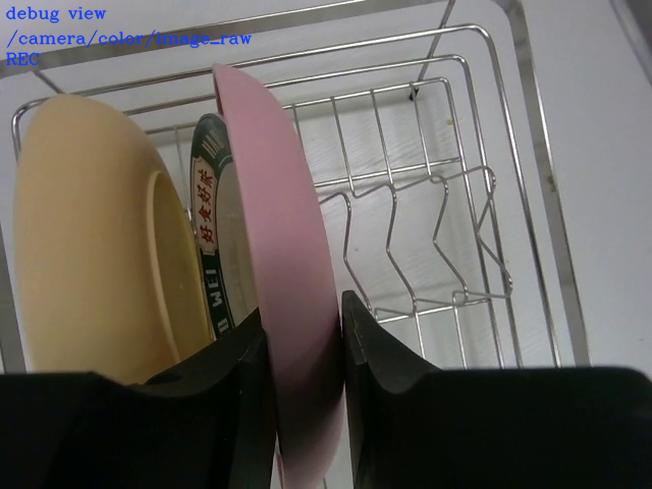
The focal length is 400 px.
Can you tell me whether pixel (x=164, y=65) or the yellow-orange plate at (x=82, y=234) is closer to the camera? The yellow-orange plate at (x=82, y=234)
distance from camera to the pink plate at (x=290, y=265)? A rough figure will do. Roughly 11 cm
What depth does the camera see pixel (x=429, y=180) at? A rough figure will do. Roughly 33 cm
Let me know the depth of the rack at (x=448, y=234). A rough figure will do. Roughly 33 cm
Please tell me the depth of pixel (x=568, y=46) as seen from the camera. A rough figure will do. Roughly 34 cm
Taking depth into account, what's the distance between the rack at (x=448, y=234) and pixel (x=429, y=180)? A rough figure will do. Roughly 5 cm
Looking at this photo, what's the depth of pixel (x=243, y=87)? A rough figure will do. Roughly 12 cm
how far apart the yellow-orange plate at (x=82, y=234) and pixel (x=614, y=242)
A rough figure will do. Roughly 38 cm
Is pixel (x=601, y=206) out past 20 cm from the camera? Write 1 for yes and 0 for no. 1
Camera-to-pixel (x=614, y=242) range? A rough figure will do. Roughly 34 cm
